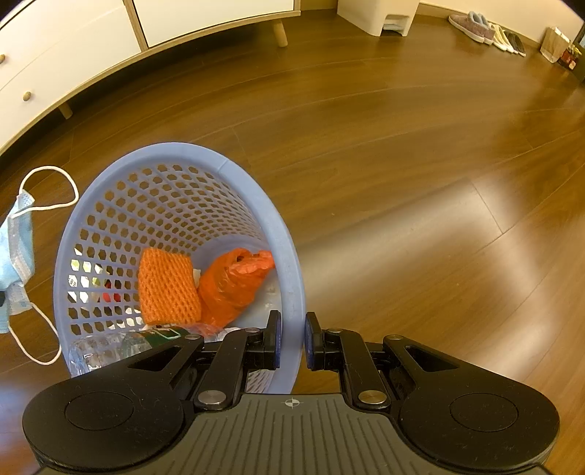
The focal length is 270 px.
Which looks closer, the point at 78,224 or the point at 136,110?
the point at 78,224

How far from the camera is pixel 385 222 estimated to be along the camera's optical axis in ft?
1.317

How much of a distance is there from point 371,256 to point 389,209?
8.8 centimetres

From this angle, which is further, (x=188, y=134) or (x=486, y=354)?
(x=188, y=134)

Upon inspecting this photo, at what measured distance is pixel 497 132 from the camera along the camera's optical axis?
51.0 centimetres

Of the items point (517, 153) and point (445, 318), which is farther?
point (517, 153)

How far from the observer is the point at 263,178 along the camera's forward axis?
41.4 centimetres

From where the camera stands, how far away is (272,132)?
1.463ft

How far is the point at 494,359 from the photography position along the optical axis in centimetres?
34.0

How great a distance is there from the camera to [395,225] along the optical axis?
401 millimetres

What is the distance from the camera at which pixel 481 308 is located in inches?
14.43

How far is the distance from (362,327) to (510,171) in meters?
0.519

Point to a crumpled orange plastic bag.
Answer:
(234, 281)

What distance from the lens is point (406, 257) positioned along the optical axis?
15.16 inches

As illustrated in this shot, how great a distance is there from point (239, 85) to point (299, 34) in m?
0.296

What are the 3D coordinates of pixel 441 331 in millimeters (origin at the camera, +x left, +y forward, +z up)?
(-214, 352, -115)

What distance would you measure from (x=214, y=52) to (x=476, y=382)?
2.532ft

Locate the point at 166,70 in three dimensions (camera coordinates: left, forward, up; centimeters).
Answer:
(32.3, 50.8, 45.6)
